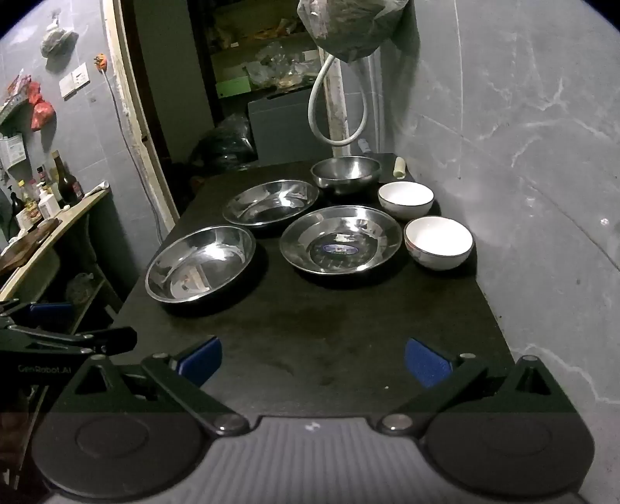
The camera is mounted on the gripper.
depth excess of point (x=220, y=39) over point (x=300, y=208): 104.5 cm
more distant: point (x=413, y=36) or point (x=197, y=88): point (x=197, y=88)
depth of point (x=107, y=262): 119.0 cm
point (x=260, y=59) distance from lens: 169.8 cm
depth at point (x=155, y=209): 105.4 cm
